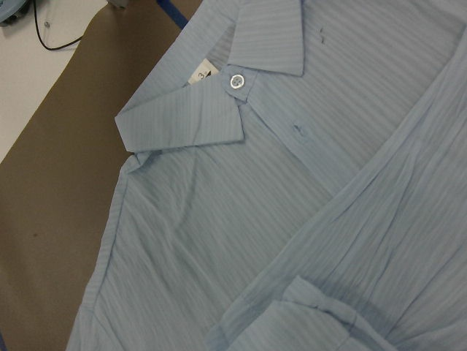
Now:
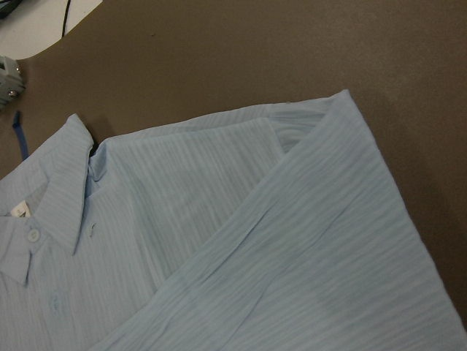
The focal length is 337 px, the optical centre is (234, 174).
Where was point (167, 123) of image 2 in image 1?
out of view
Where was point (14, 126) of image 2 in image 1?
[158, 2]
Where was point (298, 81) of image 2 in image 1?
out of view
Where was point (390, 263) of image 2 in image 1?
out of view
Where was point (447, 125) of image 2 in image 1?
out of view
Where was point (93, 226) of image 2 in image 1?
[321, 31]
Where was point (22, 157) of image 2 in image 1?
[180, 25]
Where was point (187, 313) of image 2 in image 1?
out of view
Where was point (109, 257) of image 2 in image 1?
[361, 48]
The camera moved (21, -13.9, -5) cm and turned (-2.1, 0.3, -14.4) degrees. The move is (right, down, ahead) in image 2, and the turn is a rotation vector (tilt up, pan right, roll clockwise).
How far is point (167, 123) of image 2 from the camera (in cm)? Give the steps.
Match in image 1: out of view, so can't triangulate
Depth ≈ 27.9 cm
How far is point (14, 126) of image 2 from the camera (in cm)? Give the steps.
Match in image 1: (158, 2)
Lens distortion: small
With the camera's turn undone = (158, 2) rotated by (2.1, -0.3, 14.4) degrees = (202, -28)
Parallax in x = 202 − 14 = 188 px
Pixels from centre = 202 − 234 = -32 px
Depth = (focal length × move right − pixels from centre × move ahead) ÷ parallax = (337 × 21 − (-32) × (-5)) ÷ 188 = (7077 − 160) ÷ 188 = 6917 ÷ 188 = 36.8 cm
